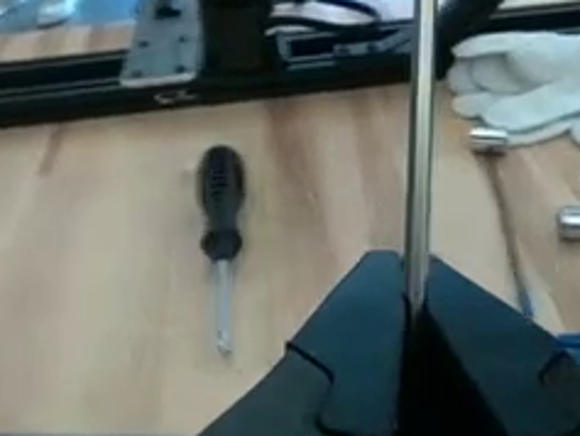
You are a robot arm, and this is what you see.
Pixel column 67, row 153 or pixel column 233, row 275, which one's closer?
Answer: pixel column 233, row 275
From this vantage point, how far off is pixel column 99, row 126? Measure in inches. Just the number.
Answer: 21.6
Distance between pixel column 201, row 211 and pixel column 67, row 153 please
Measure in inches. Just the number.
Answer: 4.8
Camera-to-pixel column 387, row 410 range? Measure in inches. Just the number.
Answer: 2.6
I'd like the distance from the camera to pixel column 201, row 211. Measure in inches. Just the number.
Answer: 17.8
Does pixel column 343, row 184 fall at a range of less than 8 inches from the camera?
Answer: No.
